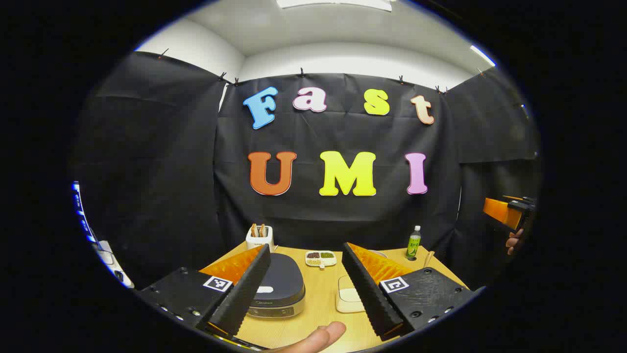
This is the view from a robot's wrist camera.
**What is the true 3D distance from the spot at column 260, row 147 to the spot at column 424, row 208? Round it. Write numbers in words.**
Forty-three inches.

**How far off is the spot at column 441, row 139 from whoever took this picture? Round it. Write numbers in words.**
Twenty-nine inches.

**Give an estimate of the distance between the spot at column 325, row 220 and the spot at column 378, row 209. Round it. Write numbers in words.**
Twelve inches.

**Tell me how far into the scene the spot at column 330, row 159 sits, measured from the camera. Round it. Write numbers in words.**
Thirty-five inches.

